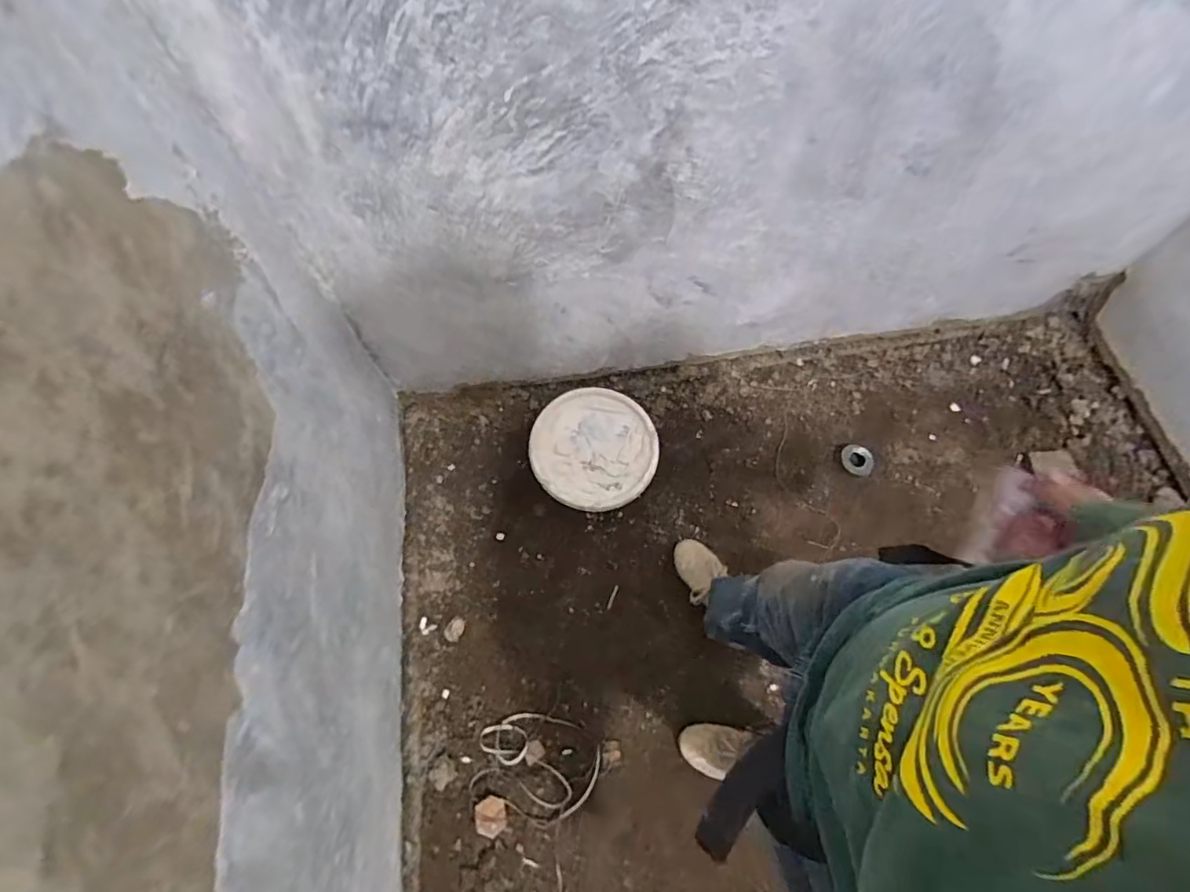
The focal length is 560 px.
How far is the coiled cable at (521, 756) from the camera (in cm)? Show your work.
Edges: (478, 736), (594, 790)
Real size ≈ 27.5 cm
Apparent size = √((594 − 478)² + (790 − 736)²) = 128 px
Distance = focal length × real size / apparent size = 560 × 27.5 / 128 = 120.3 cm
